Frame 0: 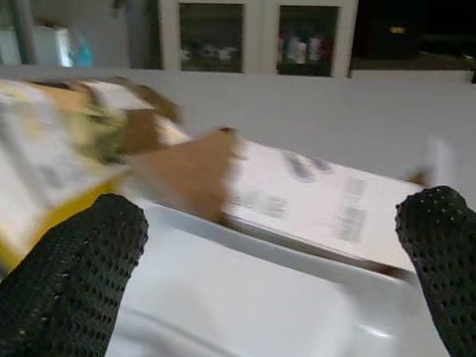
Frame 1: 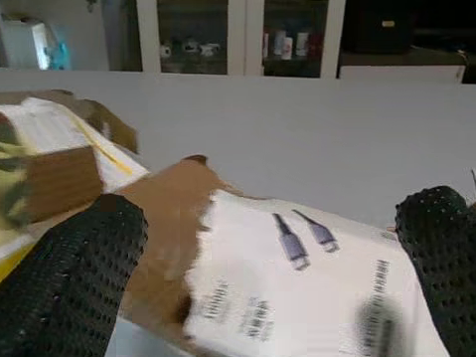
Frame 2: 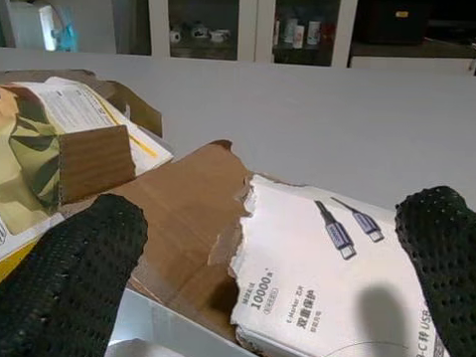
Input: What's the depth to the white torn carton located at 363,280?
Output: 5.5 inches
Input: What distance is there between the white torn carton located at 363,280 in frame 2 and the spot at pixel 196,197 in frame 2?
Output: 4.1 inches
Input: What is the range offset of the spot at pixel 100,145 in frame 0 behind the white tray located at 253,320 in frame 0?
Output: 4.1 inches
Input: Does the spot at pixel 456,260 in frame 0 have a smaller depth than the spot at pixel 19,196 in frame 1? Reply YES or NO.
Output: YES
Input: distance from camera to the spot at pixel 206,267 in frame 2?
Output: 6.8 inches
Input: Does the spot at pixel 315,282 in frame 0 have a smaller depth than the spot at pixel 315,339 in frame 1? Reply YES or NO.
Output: NO
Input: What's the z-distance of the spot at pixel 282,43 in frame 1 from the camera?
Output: 54.9 inches
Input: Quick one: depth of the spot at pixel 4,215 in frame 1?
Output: 7.3 inches
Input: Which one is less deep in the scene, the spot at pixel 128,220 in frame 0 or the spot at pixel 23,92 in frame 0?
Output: The spot at pixel 128,220 in frame 0
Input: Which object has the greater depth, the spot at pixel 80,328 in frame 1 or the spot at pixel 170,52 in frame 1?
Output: The spot at pixel 170,52 in frame 1
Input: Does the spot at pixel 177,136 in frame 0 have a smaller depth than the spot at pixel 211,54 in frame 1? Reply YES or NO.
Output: YES
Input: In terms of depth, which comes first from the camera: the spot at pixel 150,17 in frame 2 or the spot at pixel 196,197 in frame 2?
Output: The spot at pixel 196,197 in frame 2
